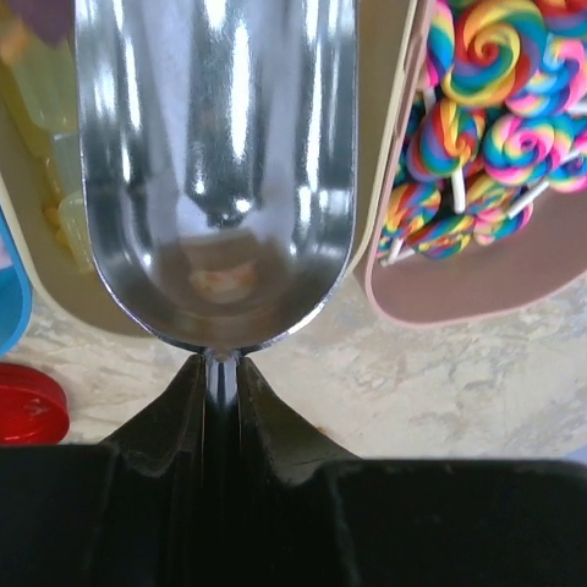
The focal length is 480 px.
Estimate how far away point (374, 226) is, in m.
0.146
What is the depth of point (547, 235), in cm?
19.4
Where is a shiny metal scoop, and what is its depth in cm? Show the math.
Location: (220, 103)
Edges: (84, 176), (355, 176)
Span in pixels = 355 - 84 = 271 px
Real span ≈ 6.7 cm
Distance from the camera = focal length × real span / span in pixels = 480 × 6.7 / 271 = 11.9 cm
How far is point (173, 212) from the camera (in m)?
0.123
